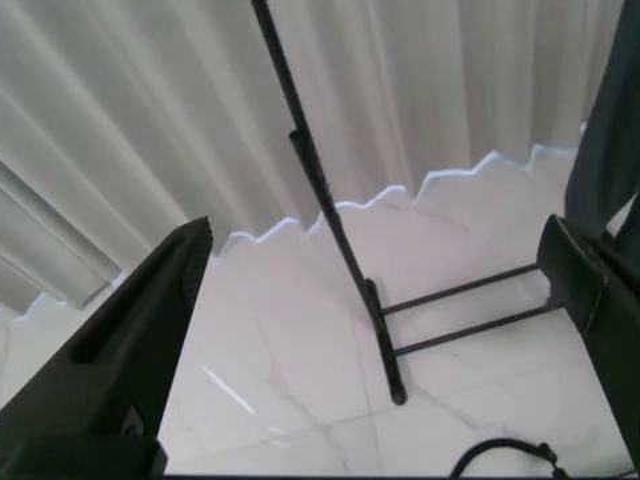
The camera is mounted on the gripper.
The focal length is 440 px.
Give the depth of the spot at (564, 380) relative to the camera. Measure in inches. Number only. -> 40.9
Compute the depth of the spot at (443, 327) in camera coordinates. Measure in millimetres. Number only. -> 1227
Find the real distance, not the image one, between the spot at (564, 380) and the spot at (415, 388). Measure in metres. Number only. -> 0.372
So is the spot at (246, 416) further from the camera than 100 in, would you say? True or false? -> false
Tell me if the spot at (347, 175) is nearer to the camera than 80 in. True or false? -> true
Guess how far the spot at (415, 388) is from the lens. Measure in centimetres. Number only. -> 113.9
